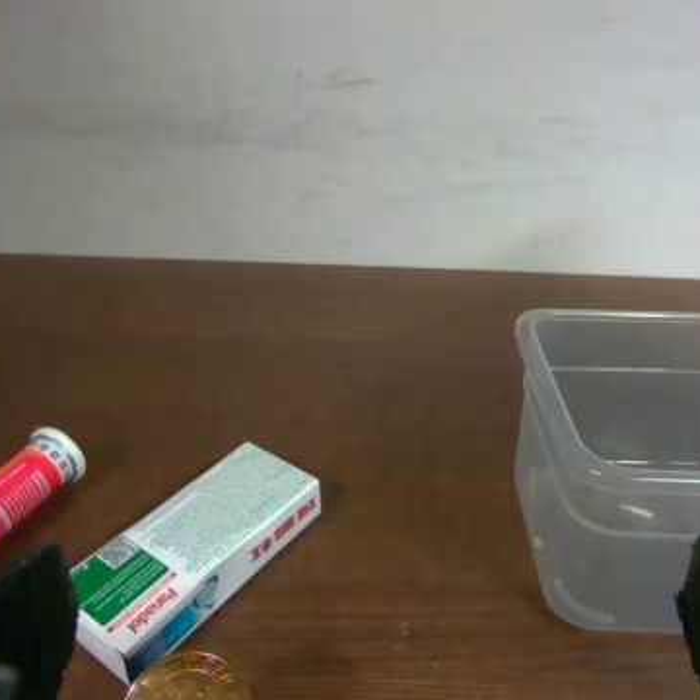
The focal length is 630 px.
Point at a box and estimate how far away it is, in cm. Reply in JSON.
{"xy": [164, 574], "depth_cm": 26.8}
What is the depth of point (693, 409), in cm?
35.8
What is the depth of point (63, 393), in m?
0.431
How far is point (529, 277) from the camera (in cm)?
62.6
